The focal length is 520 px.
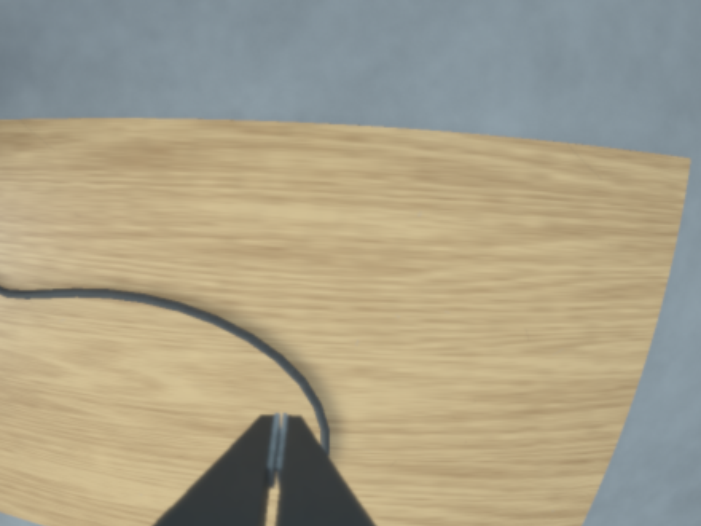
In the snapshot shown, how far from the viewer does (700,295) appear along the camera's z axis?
31.5 cm

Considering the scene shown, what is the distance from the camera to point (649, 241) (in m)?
0.299

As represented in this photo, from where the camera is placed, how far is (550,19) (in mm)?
256

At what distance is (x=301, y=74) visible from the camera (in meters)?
0.266

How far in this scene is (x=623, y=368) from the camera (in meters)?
0.331

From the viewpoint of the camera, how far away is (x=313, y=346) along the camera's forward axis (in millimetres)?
320

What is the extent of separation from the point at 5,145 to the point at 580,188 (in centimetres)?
36.1

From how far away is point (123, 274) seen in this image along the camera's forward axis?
304 mm

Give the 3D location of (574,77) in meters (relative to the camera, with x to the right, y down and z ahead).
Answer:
(0.130, -0.105, 0.266)

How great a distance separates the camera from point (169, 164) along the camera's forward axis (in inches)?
11.07

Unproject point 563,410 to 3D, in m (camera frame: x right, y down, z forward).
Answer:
(0.152, 0.107, 0.341)

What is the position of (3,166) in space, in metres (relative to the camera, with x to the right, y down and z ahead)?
(-0.224, -0.058, 0.279)

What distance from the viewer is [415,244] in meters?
0.298
